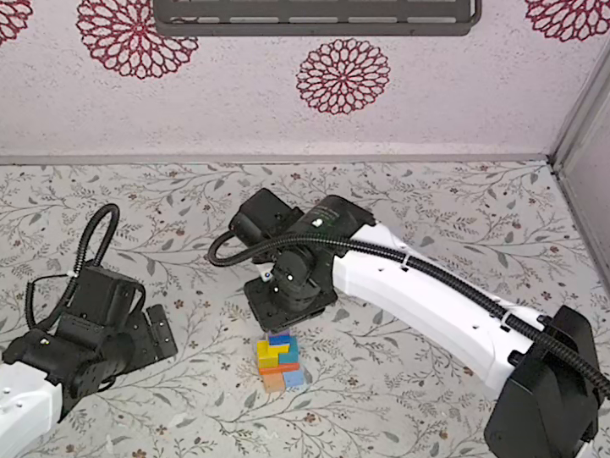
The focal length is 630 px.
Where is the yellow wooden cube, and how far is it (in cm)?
(264, 346), 89.7 cm
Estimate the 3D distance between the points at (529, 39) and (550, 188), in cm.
29.3
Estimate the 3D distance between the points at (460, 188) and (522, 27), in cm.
30.3
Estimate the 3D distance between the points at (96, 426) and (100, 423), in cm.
0.7
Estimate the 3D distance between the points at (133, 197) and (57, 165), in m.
0.178
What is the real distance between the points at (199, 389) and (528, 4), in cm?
81.8
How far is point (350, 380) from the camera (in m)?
0.950
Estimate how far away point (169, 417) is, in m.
0.913
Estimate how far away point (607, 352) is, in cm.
98.1
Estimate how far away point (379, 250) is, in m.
0.577
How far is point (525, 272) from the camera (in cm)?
107.3
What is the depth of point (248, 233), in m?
0.690
